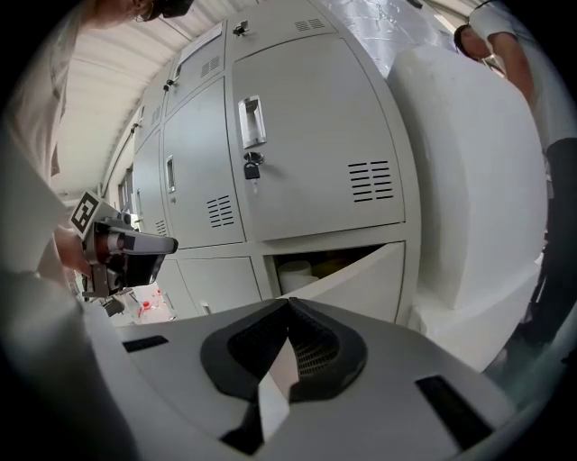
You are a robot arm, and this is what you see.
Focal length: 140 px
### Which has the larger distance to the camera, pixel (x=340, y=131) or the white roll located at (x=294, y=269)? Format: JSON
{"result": "white roll located at (x=294, y=269)"}

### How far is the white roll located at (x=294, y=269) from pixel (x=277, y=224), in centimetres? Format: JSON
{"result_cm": 18}

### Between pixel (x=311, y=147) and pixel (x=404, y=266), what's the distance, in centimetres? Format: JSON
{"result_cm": 25}

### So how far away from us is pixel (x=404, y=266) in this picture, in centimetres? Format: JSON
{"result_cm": 19}

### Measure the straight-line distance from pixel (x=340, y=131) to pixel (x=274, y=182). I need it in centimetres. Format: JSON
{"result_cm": 13}

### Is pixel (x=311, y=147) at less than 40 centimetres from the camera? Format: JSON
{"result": true}

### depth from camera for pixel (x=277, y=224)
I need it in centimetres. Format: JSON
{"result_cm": 23}

